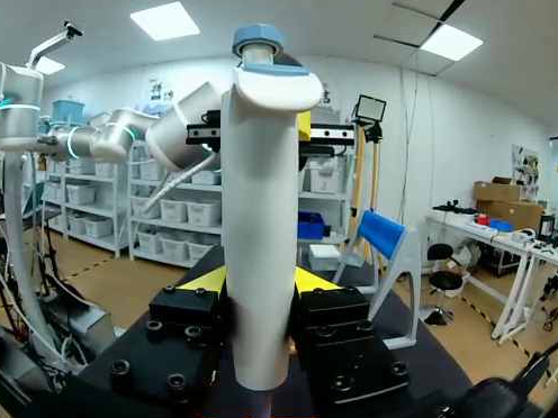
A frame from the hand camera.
> If you measured from the camera, would point (99, 94) or point (374, 225) be closer?
Point (374, 225) is closer to the camera.
> How far off is point (311, 30) from point (374, 225) in cm?
Estimated: 232 centimetres.
> Tell me the distance between point (458, 120) and point (416, 247). Answer in cm.
Roughly 335 centimetres in a straight line.
> How far apart, point to point, are point (153, 271) and point (99, 94) in cm?
Straight line: 289 centimetres.
